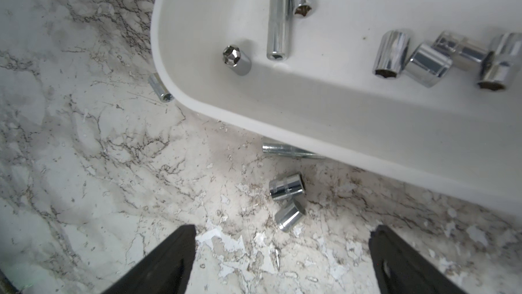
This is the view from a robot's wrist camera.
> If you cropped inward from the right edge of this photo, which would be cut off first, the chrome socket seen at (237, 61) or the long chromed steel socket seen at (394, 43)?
the long chromed steel socket
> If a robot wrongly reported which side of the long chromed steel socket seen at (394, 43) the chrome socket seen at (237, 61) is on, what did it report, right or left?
right
